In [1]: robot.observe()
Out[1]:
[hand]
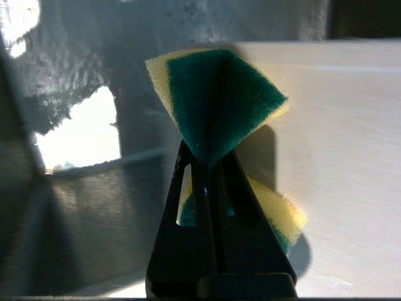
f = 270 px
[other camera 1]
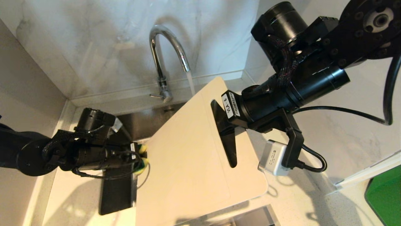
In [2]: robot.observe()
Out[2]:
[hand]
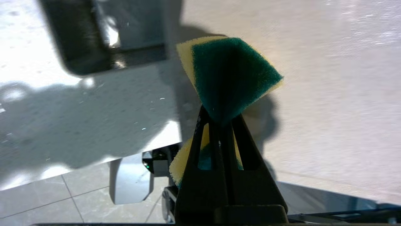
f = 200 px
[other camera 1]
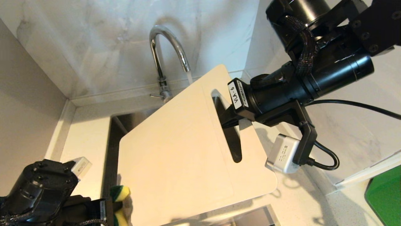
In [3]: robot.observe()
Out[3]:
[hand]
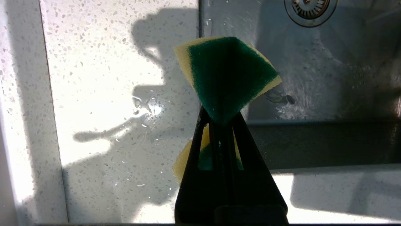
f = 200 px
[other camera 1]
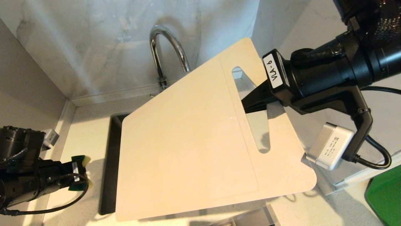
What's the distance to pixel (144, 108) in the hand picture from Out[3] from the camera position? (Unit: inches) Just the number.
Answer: 9.1
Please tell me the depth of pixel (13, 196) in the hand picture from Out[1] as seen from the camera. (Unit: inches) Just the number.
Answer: 10.4
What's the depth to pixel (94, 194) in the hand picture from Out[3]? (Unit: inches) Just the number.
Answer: 9.5
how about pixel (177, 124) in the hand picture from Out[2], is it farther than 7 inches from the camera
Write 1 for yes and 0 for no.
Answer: 1
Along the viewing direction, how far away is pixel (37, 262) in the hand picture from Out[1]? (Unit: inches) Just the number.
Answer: 8.8
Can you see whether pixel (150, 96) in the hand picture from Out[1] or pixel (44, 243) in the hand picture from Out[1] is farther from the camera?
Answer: pixel (150, 96) in the hand picture from Out[1]
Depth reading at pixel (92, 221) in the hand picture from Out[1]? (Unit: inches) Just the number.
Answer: 11.1
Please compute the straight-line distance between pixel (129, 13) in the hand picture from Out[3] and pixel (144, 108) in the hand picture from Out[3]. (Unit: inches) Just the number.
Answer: 4.3
